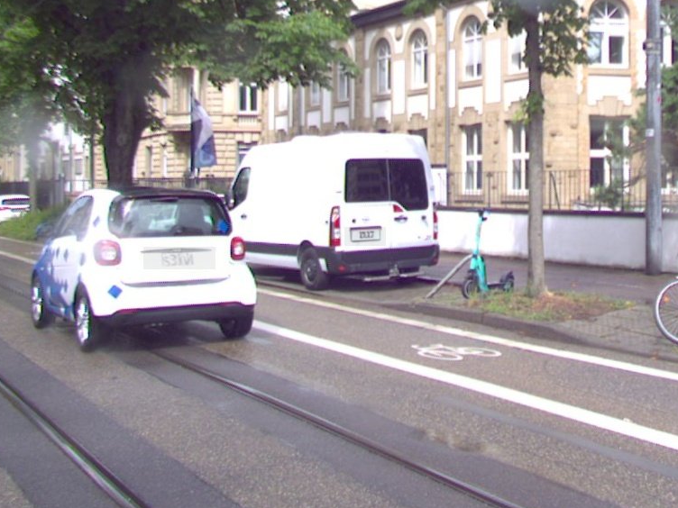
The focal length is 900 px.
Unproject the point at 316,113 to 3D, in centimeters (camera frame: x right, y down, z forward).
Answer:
(-93, -581, 3831)

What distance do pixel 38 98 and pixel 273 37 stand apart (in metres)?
15.0

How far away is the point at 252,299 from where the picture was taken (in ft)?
26.9

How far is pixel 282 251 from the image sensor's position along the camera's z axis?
852 centimetres

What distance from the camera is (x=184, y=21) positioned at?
25.4 m

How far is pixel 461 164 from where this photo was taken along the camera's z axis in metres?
29.5

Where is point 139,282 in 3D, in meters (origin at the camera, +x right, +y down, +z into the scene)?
(-1.62, 0.21, 7.85)

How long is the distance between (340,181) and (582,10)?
4913 mm

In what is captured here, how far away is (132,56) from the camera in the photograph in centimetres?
2597

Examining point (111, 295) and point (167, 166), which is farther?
point (167, 166)

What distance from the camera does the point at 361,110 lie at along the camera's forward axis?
34.6 m

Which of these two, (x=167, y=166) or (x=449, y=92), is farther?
(x=167, y=166)

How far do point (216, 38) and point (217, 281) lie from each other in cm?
1599

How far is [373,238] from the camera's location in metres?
14.3

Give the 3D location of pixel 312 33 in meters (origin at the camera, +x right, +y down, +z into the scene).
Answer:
(-0.60, -5.04, 21.14)

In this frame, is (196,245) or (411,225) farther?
(411,225)

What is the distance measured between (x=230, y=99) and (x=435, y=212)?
126 feet

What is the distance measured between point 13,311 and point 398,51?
2264cm

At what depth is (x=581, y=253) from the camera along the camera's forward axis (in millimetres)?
16089

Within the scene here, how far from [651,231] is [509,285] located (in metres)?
3.15

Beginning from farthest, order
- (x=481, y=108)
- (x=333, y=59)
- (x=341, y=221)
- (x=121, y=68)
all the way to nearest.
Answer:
(x=481, y=108) → (x=121, y=68) → (x=333, y=59) → (x=341, y=221)

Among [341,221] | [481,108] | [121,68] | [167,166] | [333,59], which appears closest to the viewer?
[341,221]

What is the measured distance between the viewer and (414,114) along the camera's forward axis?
1252 inches
